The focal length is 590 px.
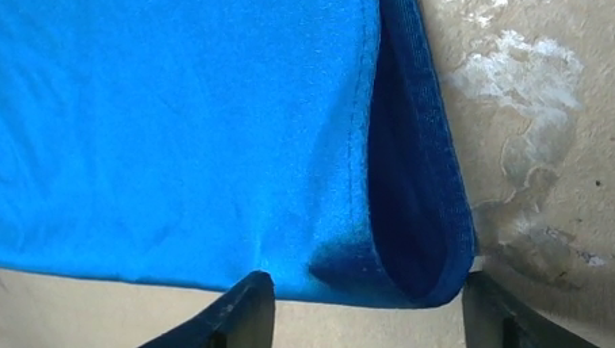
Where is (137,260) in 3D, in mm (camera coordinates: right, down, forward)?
(-73, 38, 264)

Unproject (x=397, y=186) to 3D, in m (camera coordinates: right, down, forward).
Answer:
(0.022, 0.003, 0.143)

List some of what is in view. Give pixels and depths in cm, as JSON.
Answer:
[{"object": "napkin", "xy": [100, 91], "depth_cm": 22.7}]

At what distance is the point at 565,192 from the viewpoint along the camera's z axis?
0.398 feet

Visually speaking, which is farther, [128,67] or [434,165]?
[128,67]

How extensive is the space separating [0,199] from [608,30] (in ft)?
1.123

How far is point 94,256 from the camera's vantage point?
11.66 inches

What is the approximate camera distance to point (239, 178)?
0.622 feet

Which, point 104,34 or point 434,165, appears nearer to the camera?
point 434,165

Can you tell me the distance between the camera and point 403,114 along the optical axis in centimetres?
13.5

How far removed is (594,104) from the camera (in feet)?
0.363

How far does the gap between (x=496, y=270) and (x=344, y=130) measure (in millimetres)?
51

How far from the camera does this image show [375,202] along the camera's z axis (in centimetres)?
14.8

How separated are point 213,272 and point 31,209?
15.4cm

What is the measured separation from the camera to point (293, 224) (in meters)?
0.175

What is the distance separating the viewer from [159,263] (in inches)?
9.87

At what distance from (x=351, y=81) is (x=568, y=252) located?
0.208 ft
